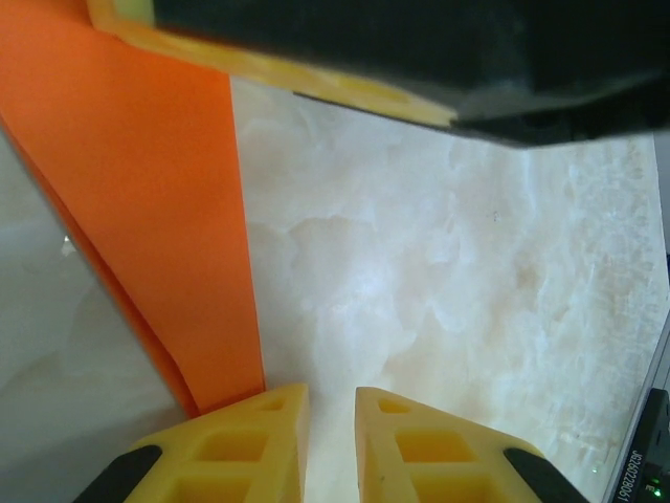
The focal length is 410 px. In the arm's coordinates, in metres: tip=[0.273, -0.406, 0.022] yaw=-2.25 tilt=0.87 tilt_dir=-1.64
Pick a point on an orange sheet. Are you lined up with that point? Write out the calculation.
Orange sheet: pixel (121, 130)
Going straight down, the gripper lands at: (305, 395)
Offset right in the picture ≈ -0.042 m
Offset up in the picture ≈ 0.056 m
Picture right, in the arm's axes = (cos(yaw), sin(yaw)) = (cos(-2.25), sin(-2.25)) = (-0.628, -0.778)
Picture up, in the arm's axes = (-sin(yaw), cos(yaw)) = (0.778, -0.628)
Move = offset right * picture right + offset up * picture up = -0.042 * (-0.628, -0.778) + 0.056 * (0.778, -0.628) = (0.070, -0.002) m
New position = tip + move = (0.273, -0.406) + (0.070, -0.002) = (0.343, -0.408) m
Length of the move = sqrt(0.070^2 + (-0.002)^2) = 0.070 m
Lined up (within 0.02 m)? 0.070 >= 0.02, so no
